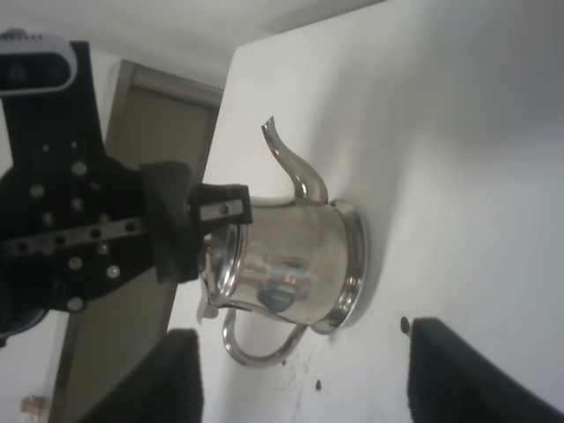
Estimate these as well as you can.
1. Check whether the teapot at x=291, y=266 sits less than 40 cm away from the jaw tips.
yes
